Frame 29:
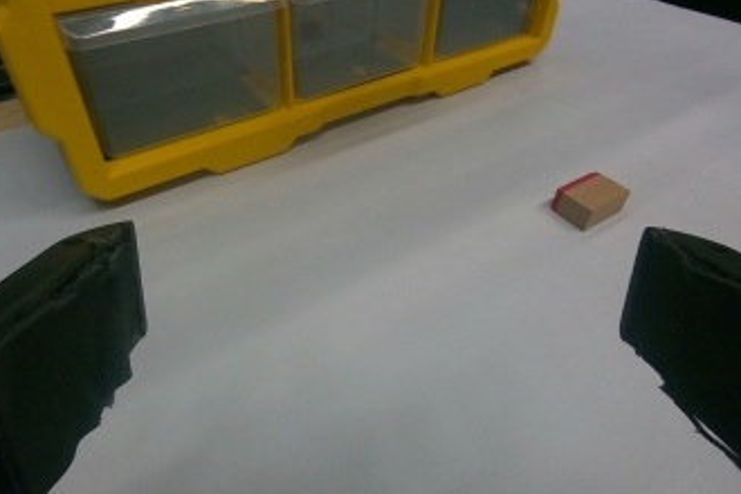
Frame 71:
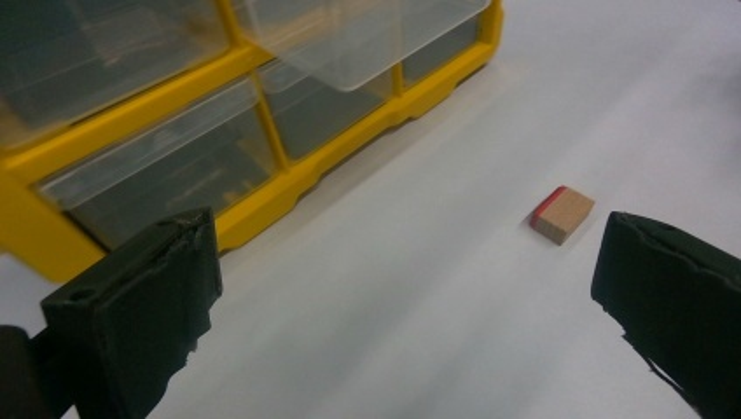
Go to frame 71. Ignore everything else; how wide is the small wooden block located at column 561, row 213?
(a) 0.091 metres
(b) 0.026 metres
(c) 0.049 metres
b
